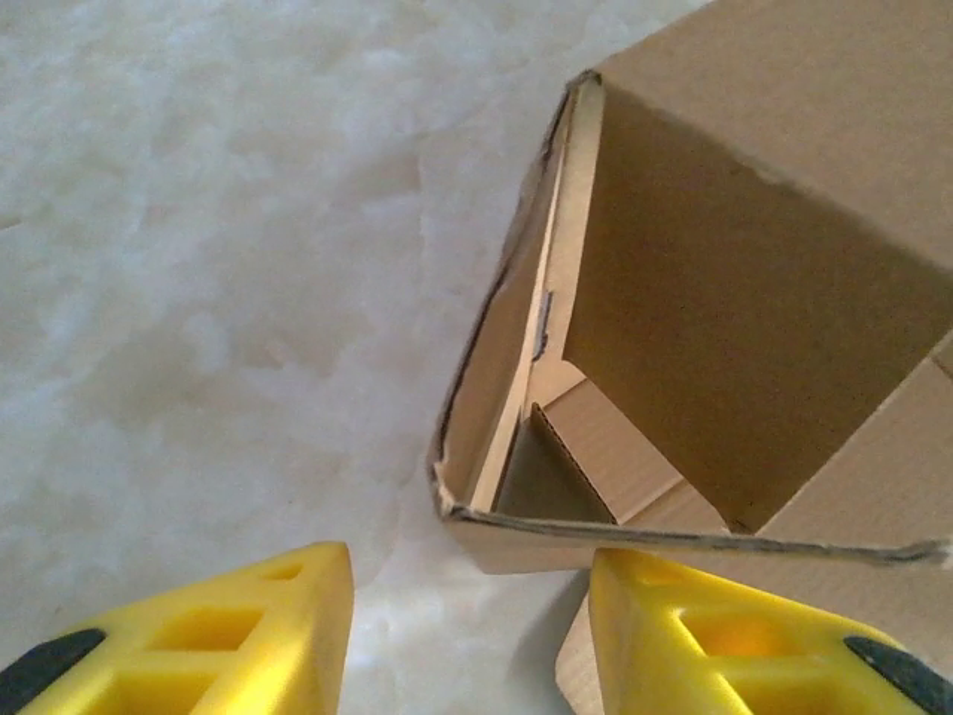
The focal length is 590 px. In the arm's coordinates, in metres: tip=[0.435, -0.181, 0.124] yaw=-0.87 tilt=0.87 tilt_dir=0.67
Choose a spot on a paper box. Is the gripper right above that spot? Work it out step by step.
Paper box: at (696, 178)
Spot straight below the gripper: (457, 599)
Error right in the picture ≈ 0.024 m
Error up in the picture ≈ 0.041 m
Picture right, in the arm's axes = (cos(yaw), sin(yaw)) = (cos(-0.87), sin(-0.87)) = (0.645, -0.764)
Picture up, in the arm's axes = (-sin(yaw), cos(yaw)) = (0.764, 0.645)
Move = error right × picture right + error up × picture up = 0.024 × (0.645, -0.764) + 0.041 × (0.764, 0.645) = (0.047, 0.008) m
Goal = tip + move = (0.435, -0.181) + (0.047, 0.008) = (0.482, -0.173) m
Distance to move = √(0.047² + 0.008²) = 0.048 m
Lined up (within 0.02 m)? 0.048 ≥ 0.02, so no
